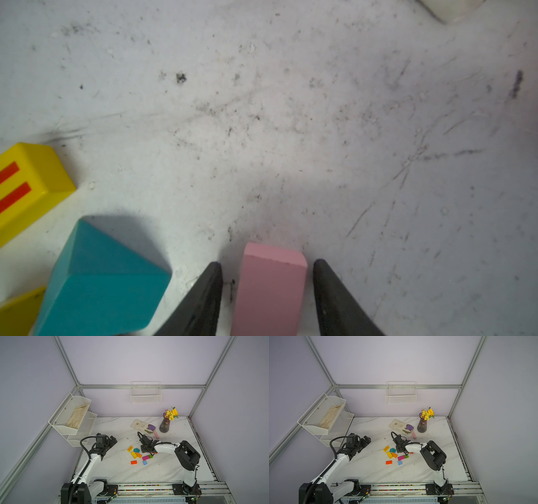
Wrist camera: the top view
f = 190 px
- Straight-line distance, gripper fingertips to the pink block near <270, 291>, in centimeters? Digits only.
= 1.2
